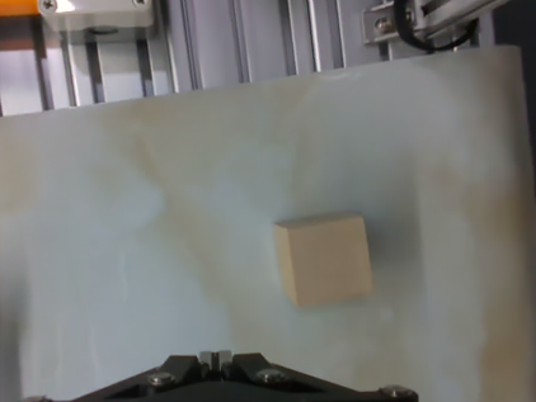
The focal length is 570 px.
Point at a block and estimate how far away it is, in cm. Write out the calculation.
Position in the image: (321, 246)
Endpoints: (317, 217), (331, 301)
Size in the image = √((331 − 317)² + (301 − 217)²) = 85 px
Real size ≈ 6.4 cm
Distance = focal length × real size / size in the image = 570 × 6.4 / 85 = 42.9 cm
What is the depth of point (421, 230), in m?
0.495
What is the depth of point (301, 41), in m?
0.479
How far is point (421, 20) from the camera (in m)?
0.453
